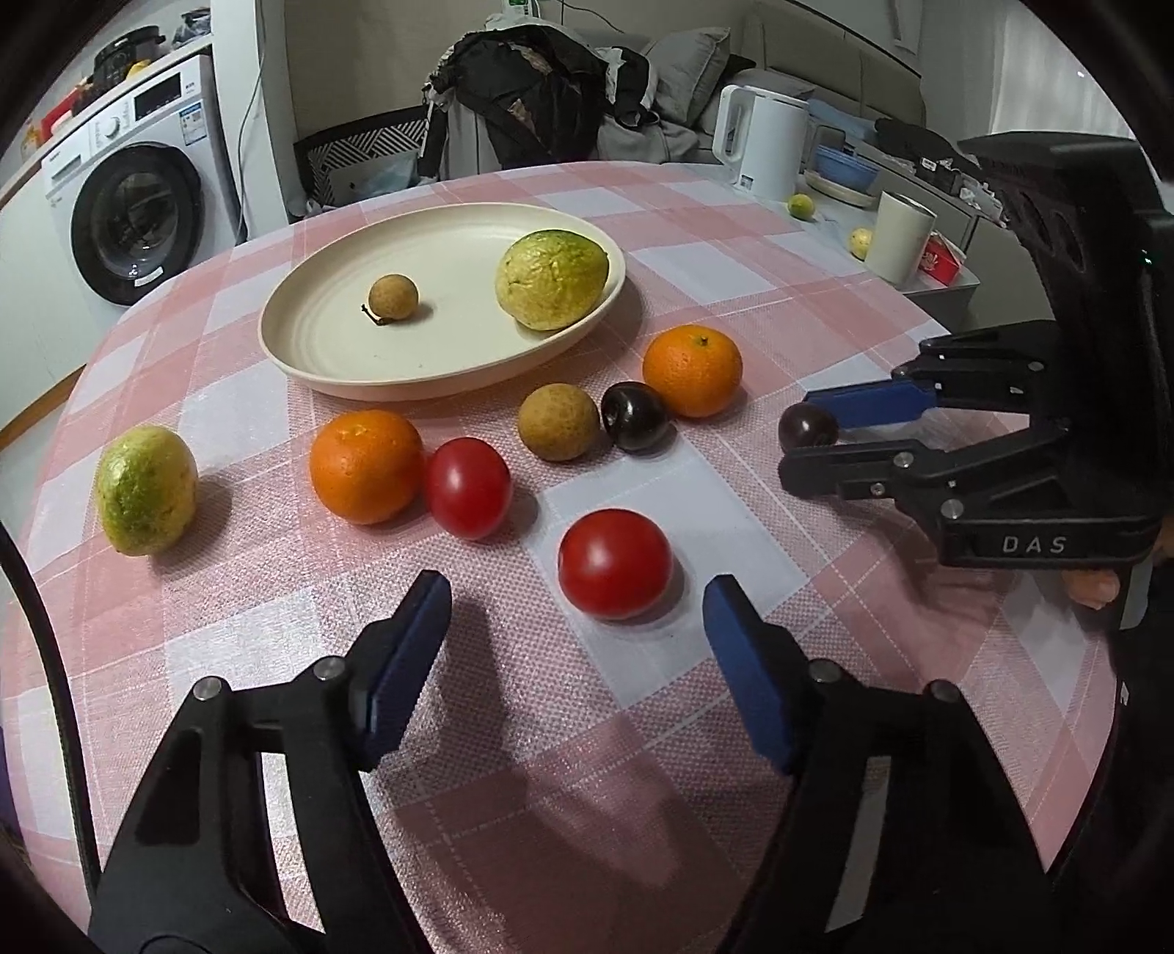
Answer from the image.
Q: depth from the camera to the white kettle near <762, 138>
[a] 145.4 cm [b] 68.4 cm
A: [b] 68.4 cm
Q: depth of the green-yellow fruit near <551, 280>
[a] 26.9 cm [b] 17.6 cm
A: [b] 17.6 cm
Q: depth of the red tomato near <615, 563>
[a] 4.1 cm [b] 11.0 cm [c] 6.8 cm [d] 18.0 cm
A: [b] 11.0 cm
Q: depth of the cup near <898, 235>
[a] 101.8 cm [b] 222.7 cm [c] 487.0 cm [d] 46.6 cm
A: [d] 46.6 cm
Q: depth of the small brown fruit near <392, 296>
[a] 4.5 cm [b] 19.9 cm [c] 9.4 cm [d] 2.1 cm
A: [b] 19.9 cm
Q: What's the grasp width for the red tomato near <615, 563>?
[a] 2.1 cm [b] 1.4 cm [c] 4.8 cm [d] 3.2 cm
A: [d] 3.2 cm
